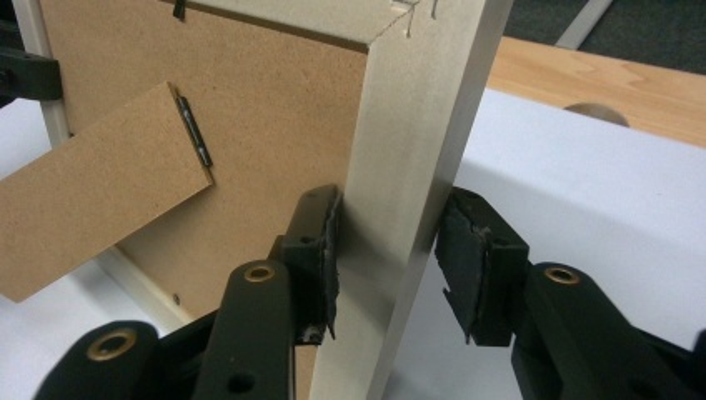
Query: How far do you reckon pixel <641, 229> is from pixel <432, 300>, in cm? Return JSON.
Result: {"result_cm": 12.7}
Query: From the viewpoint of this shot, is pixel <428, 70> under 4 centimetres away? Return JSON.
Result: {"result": false}
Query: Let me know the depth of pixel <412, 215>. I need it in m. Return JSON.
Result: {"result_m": 0.086}
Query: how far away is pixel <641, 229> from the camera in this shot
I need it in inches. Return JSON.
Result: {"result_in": 8.1}
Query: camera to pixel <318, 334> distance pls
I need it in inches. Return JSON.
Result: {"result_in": 3.1}
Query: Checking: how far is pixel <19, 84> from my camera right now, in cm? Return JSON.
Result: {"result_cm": 19.7}
